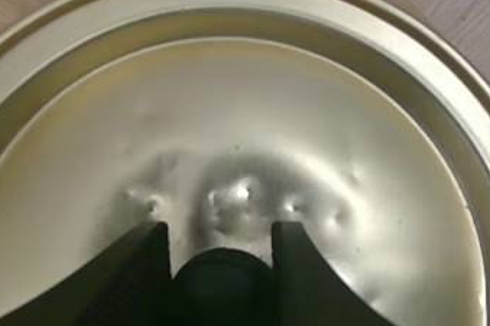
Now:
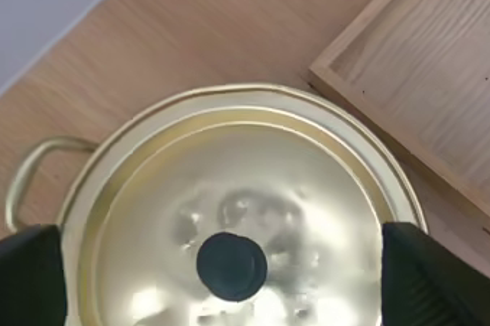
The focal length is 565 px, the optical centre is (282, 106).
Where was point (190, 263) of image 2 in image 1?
hidden
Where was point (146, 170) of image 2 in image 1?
[65, 107]
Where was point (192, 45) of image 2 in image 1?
out of view
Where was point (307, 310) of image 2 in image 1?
out of view
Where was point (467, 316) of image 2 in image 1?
on the gripper
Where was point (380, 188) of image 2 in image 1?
out of view
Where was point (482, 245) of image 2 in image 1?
out of view
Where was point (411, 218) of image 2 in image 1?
out of view
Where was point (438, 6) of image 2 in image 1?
out of view
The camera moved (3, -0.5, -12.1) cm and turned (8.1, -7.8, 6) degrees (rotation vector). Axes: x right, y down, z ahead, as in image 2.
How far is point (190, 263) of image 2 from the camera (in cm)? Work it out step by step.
Match in image 1: hidden, so can't triangulate
Depth by eye ~ 24.4 cm
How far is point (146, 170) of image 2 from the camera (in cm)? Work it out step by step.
Match in image 1: (65, 107)
Lens distortion: small
Without the rotation = (65, 107) rotated by (-8.1, 7.8, -6) degrees = (153, 204)
Parallax in y = 204 - 170 = 34 px
Pixels from centre = 204 - 106 = 98 px
Depth = (focal length * move down - pixels from centre * move ahead) / parallax = (565 * (-0.5) - 98 * (-12.1)) / 34 = (-282.5 - (-1185.8)) / 34 = 903.3 / 34 = 26.6 cm
